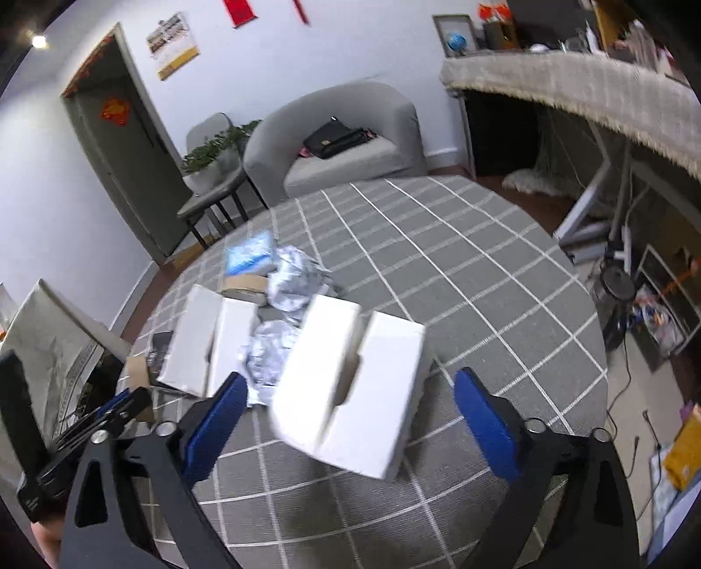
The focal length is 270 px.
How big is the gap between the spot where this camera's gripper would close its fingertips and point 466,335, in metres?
0.076

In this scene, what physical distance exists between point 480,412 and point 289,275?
134mm

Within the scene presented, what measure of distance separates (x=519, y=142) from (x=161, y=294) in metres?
2.517

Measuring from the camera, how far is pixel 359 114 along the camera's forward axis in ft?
3.683

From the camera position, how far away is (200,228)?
2.226 meters

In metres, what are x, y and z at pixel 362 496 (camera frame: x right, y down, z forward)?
(0.006, 0.102, 0.108)

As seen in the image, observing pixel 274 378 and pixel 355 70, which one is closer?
pixel 274 378

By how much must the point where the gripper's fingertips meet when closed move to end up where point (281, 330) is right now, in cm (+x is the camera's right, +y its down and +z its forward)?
(-4.1, -1.6, 2.2)

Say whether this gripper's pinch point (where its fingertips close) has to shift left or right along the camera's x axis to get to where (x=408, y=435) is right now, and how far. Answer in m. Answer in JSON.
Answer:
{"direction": "right", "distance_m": 0.027}

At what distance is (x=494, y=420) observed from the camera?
0.071m

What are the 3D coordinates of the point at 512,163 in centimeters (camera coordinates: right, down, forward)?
(92.1, -74.5, 119.0)

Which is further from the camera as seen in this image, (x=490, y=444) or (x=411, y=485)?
(x=411, y=485)

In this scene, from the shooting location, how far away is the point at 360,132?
3.456ft

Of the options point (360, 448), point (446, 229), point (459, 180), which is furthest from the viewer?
point (459, 180)

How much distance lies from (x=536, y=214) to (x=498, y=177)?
42.2cm

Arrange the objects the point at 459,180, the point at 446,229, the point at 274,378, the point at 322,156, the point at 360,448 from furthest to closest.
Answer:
the point at 322,156
the point at 459,180
the point at 446,229
the point at 274,378
the point at 360,448

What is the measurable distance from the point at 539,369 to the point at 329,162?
108.9cm

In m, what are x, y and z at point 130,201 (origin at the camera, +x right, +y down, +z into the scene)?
(-1.935, -0.825, 1.668)

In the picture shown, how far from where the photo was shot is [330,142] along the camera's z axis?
1.068 meters

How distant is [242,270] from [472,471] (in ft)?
0.846

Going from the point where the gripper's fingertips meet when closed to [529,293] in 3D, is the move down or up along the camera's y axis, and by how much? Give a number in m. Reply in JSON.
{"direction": "up", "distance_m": 0.037}

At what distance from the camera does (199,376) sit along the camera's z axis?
15.4 cm

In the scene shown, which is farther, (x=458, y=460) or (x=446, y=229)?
(x=446, y=229)

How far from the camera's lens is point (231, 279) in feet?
0.758

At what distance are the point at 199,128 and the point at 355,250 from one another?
1679mm

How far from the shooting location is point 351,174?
0.978 meters

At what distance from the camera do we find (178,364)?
14.8 centimetres
